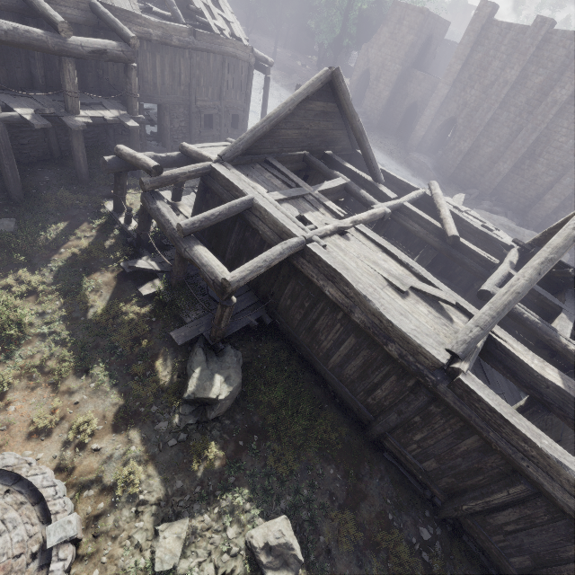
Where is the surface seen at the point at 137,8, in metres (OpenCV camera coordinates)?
(-6.80, -12.69, 13.08)

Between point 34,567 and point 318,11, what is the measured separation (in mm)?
53373

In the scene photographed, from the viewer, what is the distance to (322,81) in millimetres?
10453

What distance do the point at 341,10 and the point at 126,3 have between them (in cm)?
3290

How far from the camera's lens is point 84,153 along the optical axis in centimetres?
1133

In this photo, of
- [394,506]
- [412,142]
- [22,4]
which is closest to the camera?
[394,506]

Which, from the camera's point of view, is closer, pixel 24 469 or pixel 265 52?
pixel 24 469

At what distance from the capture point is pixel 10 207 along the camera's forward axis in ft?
33.4

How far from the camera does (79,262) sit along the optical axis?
31.0 feet

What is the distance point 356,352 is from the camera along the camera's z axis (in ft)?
25.7

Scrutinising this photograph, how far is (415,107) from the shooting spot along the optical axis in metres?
34.9

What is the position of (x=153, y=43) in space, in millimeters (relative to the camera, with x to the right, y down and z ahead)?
(-6208, -11275, 13289)

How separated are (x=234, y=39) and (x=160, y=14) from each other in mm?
3853

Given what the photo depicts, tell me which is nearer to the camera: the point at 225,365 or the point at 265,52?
the point at 225,365

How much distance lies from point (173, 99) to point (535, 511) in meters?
20.7

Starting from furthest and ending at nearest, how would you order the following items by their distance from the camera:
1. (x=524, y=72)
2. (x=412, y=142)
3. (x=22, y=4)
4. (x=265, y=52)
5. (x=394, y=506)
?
1. (x=265, y=52)
2. (x=412, y=142)
3. (x=524, y=72)
4. (x=22, y=4)
5. (x=394, y=506)

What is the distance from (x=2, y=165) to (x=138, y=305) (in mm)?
6765

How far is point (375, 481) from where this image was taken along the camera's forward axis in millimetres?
7621

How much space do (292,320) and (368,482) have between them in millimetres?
4801

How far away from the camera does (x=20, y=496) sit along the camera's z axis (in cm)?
530

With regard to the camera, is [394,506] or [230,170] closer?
[394,506]

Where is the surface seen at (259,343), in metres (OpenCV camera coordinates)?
(-0.92, 1.83, 9.35)

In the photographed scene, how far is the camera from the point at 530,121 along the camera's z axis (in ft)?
80.6
